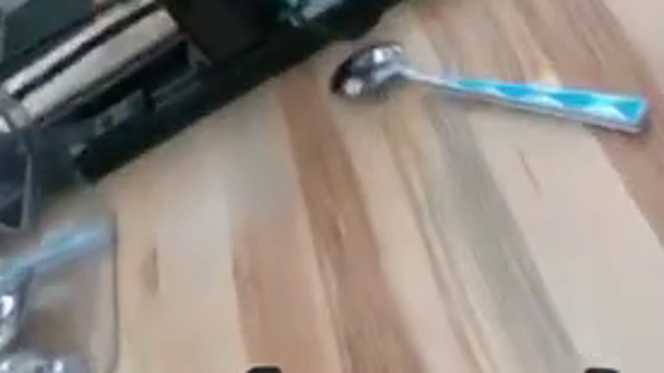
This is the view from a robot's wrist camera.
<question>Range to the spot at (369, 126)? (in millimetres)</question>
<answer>The camera is separated from the spot at (369, 126) by 394 millimetres.</answer>
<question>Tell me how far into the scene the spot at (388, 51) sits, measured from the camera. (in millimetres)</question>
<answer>The camera is separated from the spot at (388, 51) by 417 millimetres.</answer>
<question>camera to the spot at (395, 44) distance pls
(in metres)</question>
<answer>The estimated depth of the spot at (395, 44) from the camera is 0.422 metres.</answer>
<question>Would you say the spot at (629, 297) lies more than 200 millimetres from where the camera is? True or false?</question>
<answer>True.</answer>
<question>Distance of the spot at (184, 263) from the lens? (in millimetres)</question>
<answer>Relative to the camera, the spot at (184, 263) sits at a depth of 401 millimetres.</answer>
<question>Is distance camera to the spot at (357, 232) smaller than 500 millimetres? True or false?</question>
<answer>True.</answer>
